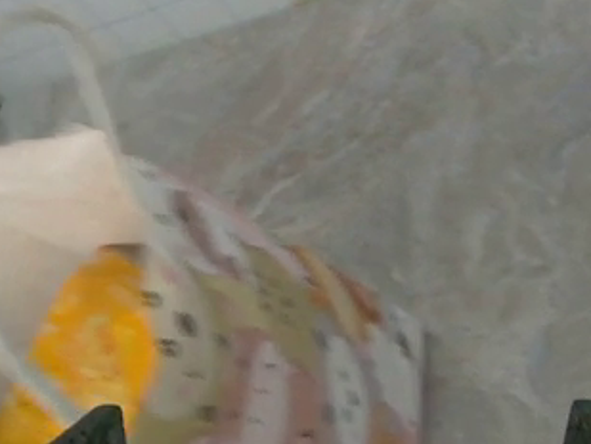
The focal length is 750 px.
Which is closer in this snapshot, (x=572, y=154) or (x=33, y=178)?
(x=33, y=178)

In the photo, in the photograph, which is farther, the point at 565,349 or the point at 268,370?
the point at 565,349

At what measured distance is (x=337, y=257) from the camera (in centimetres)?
52.7

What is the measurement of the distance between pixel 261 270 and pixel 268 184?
32.7cm

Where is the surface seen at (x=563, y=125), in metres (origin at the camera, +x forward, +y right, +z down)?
(0.471, 0.172, -0.062)

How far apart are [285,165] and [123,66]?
0.317m

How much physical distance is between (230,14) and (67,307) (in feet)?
1.601

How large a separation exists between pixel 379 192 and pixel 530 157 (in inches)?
4.34

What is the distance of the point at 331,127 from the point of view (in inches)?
23.31

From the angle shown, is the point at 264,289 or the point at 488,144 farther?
the point at 488,144

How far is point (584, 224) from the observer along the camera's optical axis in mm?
433

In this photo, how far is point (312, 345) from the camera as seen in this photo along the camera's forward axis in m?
0.292

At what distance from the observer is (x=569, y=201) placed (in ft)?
1.460

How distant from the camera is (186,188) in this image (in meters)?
0.269

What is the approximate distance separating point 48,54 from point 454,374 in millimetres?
653

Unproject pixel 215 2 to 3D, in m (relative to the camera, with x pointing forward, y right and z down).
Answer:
(0.753, -0.082, -0.223)

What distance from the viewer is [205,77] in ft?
2.382

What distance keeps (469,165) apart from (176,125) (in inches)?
12.55

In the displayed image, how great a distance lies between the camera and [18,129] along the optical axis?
896 mm

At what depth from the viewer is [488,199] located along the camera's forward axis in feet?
1.569

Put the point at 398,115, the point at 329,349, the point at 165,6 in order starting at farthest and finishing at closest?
the point at 165,6 → the point at 398,115 → the point at 329,349

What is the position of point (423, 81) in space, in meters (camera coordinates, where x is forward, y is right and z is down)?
(0.560, 0.097, -0.107)

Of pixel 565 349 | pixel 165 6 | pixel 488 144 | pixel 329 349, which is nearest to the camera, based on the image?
pixel 329 349
